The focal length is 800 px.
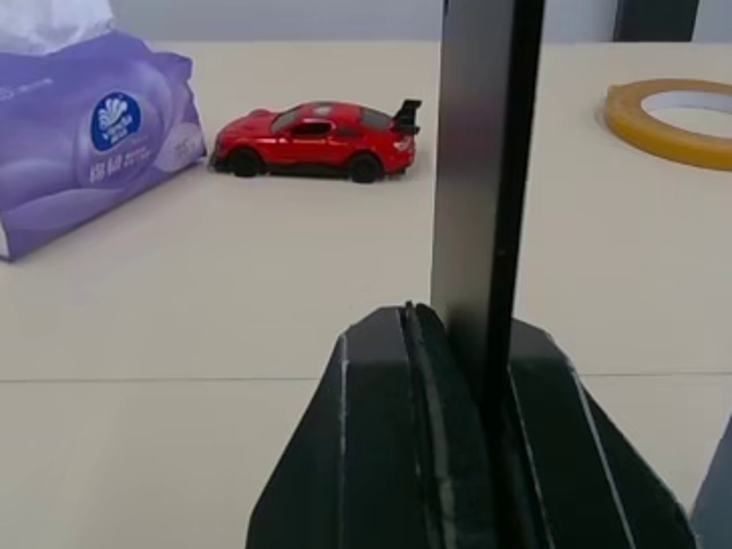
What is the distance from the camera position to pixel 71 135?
1.041ft

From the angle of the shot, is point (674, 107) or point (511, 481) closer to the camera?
point (511, 481)

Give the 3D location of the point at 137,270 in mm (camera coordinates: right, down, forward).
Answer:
(-90, -1, 312)

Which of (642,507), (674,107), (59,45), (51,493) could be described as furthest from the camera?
(674,107)

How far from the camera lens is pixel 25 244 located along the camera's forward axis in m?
0.31

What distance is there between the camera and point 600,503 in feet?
0.20

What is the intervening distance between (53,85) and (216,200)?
3.33 inches

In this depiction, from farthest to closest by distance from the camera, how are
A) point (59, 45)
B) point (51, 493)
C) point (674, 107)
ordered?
point (674, 107)
point (59, 45)
point (51, 493)

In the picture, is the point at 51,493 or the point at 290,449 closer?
the point at 290,449

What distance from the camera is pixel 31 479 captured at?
21.8 centimetres

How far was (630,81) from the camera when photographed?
516 mm

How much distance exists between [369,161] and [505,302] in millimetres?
315

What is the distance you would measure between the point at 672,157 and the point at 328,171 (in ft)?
0.58

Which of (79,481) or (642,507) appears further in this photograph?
(79,481)

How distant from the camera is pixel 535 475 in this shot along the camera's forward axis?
6.3 centimetres

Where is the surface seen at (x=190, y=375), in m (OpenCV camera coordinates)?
(-0.057, 0.033, 0.258)

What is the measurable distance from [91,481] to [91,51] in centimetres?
21.1

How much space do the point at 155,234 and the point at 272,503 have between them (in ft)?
0.94

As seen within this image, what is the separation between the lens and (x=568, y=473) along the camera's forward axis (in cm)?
6.4

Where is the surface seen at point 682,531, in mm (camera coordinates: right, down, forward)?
(25, 20, 62)

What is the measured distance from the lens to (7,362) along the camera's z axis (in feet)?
0.86

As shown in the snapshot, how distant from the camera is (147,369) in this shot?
0.26 metres

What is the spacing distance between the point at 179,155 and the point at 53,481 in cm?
19.7
